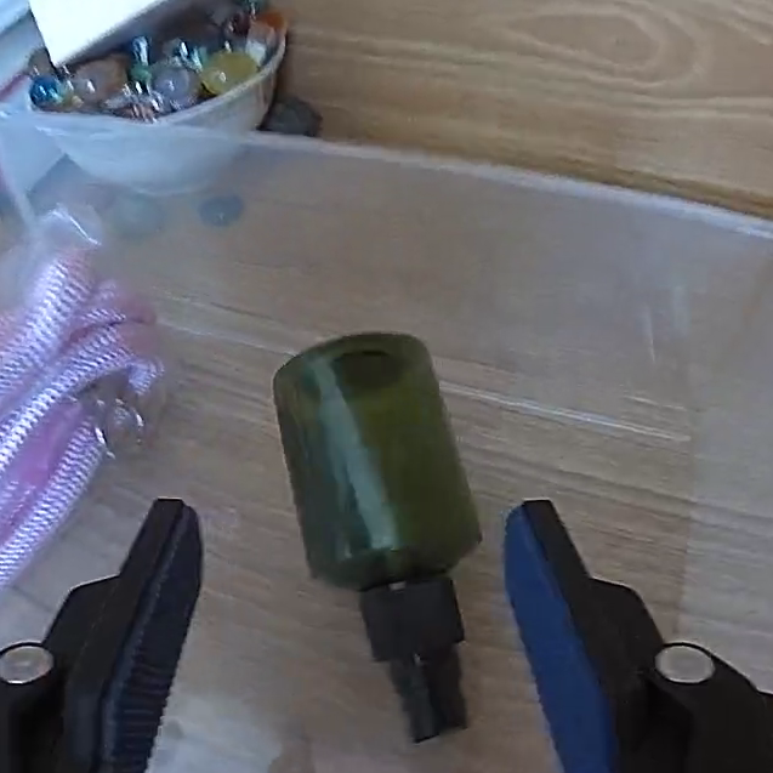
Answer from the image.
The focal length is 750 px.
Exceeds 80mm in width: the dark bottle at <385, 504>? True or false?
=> false
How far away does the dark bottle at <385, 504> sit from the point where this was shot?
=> 161mm
